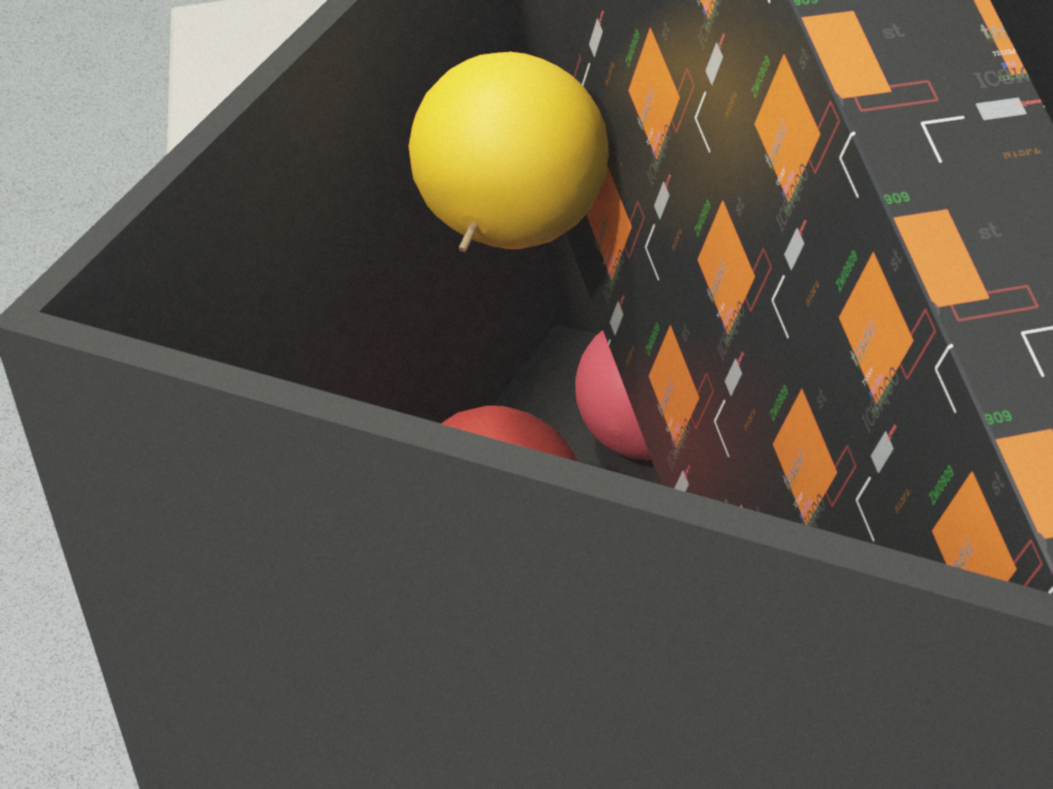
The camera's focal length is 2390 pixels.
How distant is pixel column 731, row 142 from pixel column 302, row 676 in centimeters? Answer in a sentence.
Going straight from pixel column 302, row 676 to pixel column 731, row 142 covers 20.7 cm.
Next: pixel column 543, row 469 or pixel column 96, row 262, which is closer to the camera? Answer in a sentence.
Of the two, pixel column 543, row 469 and pixel column 96, row 262, the one nearest the camera is pixel column 543, row 469.
What is the distance between the camera and pixel column 67, row 68 in centimeters? Answer in a sentence.
Seen from the camera, pixel column 67, row 68 lies at a depth of 280.2 cm.
Which is the far one, pixel column 972, row 671 or pixel column 302, row 676? Answer in a sentence.
Of the two, pixel column 972, row 671 and pixel column 302, row 676, the farther is pixel column 302, row 676.
Estimate depth: pixel column 731, row 142. In centimeters, please. Answer in a sentence.
The distance between the camera and pixel column 731, row 142 comes out to 70.0 cm.
Quick sanity check: pixel column 86, row 660 more than 100 cm out from the camera? Yes or no?
Yes.
